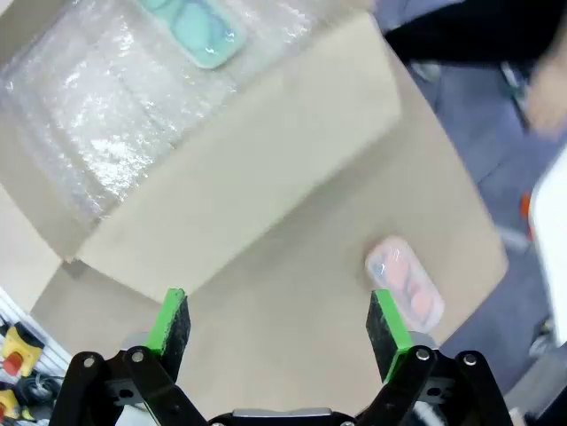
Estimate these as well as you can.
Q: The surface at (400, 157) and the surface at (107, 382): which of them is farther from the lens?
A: The surface at (400, 157) is more distant.
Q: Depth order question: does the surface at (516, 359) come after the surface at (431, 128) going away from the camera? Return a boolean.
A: True
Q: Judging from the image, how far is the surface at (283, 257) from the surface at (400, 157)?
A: Close to 19.3 centimeters.
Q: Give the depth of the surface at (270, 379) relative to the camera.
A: The depth is 42.5 centimeters.
